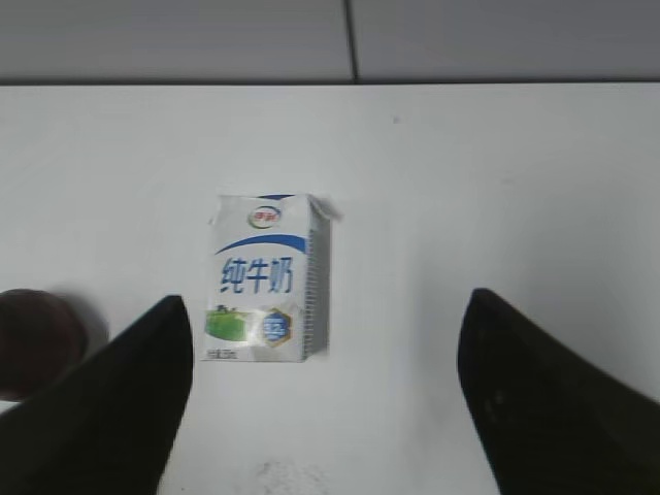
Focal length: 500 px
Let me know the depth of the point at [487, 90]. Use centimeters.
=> around 34.4 centimeters
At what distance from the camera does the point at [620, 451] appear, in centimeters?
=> around 6.2 centimeters
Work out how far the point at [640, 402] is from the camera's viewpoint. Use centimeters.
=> around 7.5 centimeters
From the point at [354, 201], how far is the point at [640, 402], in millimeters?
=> around 278 millimeters
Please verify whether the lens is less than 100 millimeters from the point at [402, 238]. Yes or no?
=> no
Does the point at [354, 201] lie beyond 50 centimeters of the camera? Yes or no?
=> no
